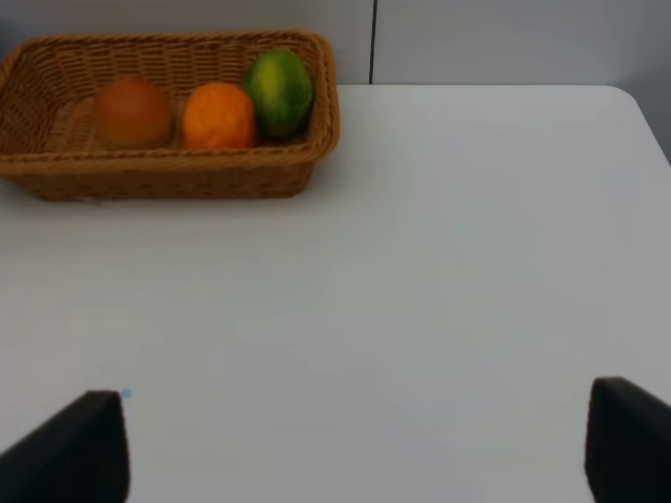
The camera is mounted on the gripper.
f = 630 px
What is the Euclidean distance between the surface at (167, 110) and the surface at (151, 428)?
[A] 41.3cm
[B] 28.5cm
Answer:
B
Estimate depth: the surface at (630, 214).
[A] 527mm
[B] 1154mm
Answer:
A
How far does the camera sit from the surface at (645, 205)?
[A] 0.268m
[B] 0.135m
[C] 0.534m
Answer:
C
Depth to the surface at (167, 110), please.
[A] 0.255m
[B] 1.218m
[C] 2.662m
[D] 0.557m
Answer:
D
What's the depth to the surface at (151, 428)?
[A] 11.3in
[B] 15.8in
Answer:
B
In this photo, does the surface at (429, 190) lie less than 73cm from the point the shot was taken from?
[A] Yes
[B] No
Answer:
A
